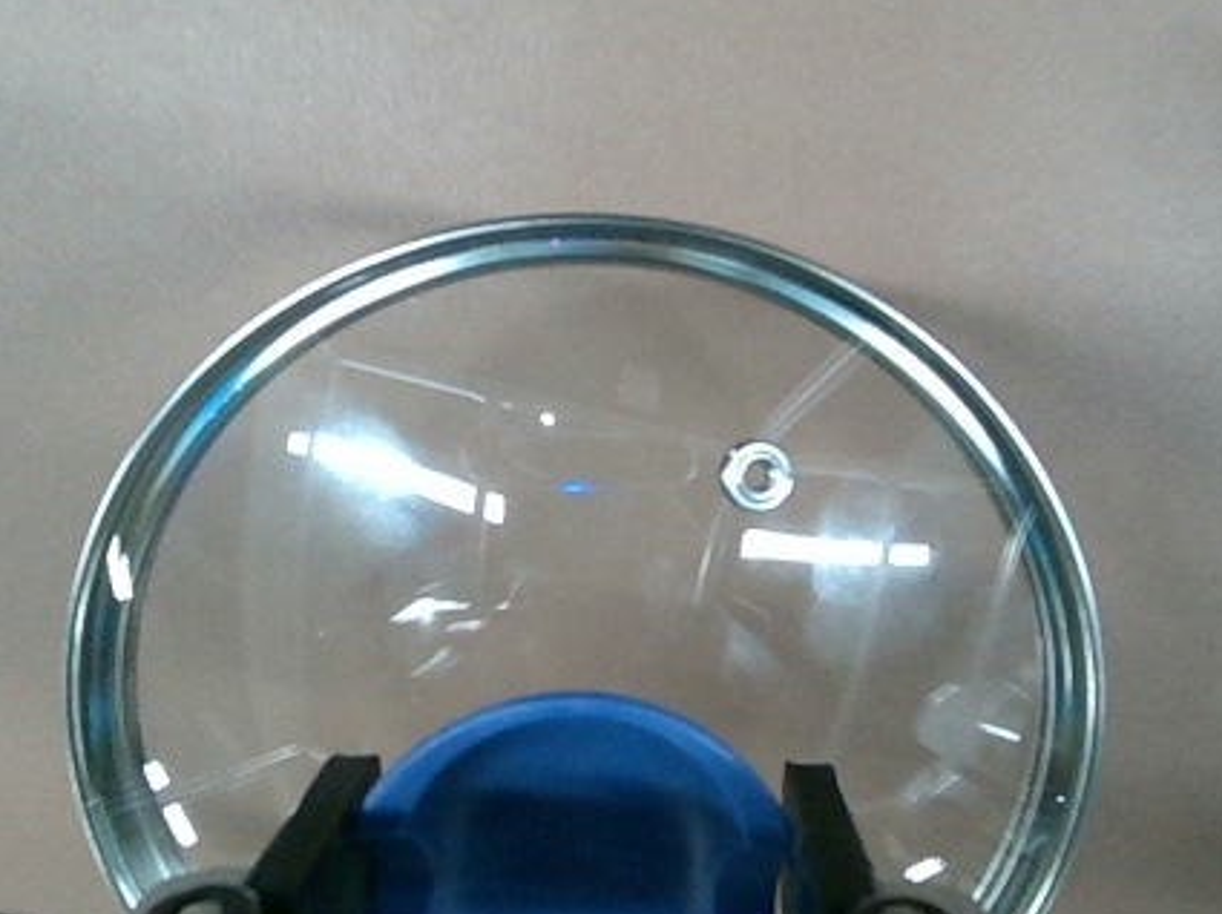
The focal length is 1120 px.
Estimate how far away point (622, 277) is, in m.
0.263
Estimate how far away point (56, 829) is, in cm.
30.0
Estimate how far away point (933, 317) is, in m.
0.267
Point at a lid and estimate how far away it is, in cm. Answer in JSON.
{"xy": [645, 461], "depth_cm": 26.6}
